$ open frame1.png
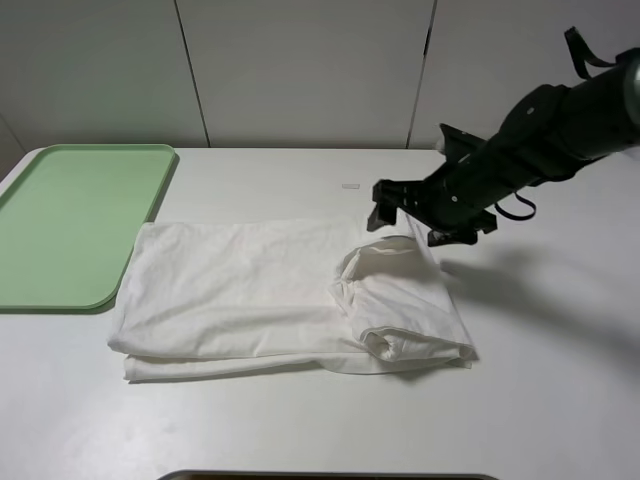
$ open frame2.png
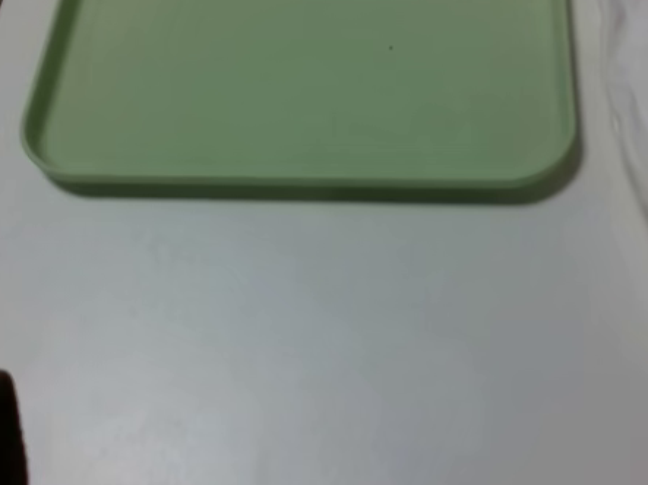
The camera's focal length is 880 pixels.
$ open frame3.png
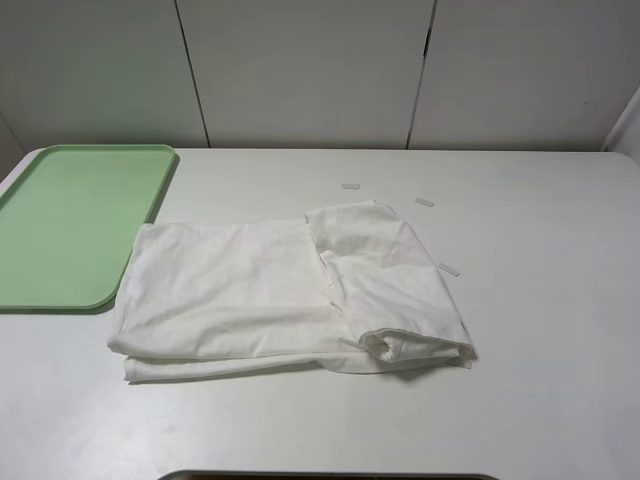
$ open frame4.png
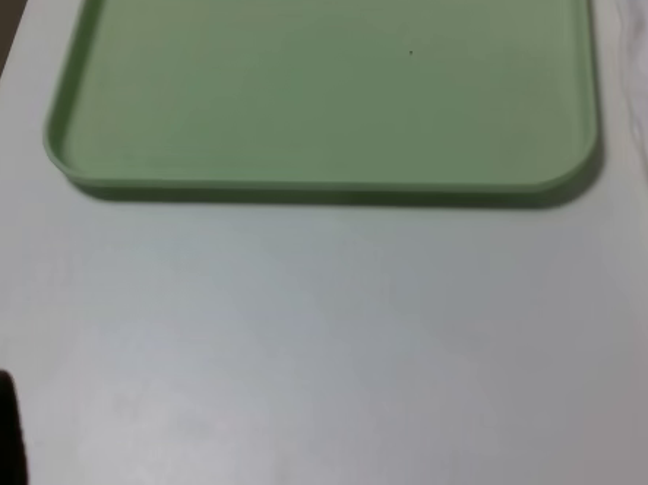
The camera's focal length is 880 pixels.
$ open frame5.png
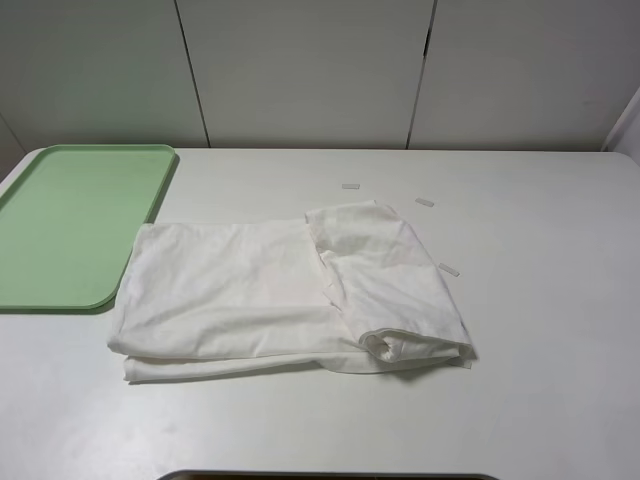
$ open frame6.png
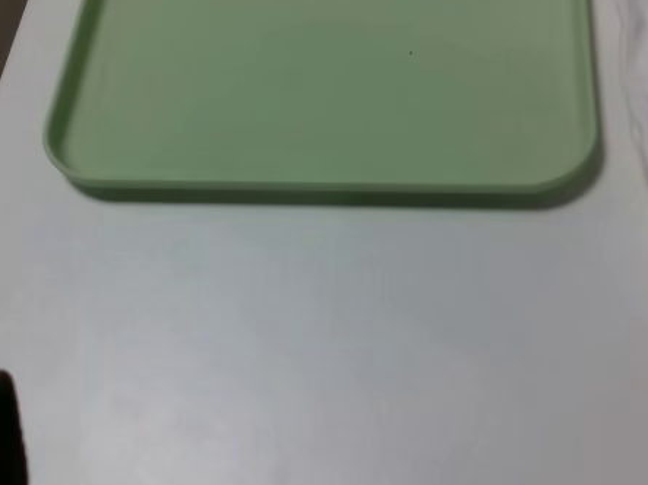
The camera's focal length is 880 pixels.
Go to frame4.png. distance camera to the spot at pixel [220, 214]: 39.9 centimeters
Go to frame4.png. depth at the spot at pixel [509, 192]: 38.0 centimeters
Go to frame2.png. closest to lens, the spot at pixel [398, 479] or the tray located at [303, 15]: the spot at pixel [398, 479]
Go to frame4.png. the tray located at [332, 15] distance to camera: 44.4 centimeters
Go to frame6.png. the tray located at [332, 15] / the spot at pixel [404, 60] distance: 4.8 centimeters
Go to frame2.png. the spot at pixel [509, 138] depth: 39.4 centimeters
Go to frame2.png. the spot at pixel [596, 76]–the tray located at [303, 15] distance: 14.4 centimeters
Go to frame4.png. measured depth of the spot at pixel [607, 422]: 33.5 centimeters
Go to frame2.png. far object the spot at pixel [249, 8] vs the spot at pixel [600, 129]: the spot at pixel [249, 8]
